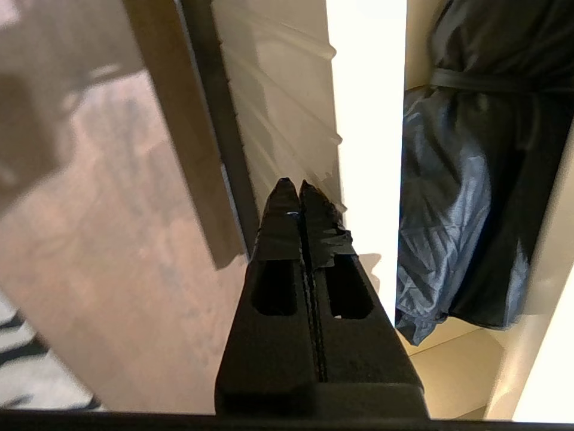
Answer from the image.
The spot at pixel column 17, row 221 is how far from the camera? 0.485 metres.
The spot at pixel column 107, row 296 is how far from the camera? 0.596 metres.
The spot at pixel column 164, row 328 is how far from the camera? 0.677 metres.
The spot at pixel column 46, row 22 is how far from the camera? 0.392 metres.
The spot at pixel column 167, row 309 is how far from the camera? 0.658 metres.
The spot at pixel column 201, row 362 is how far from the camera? 0.761 metres.
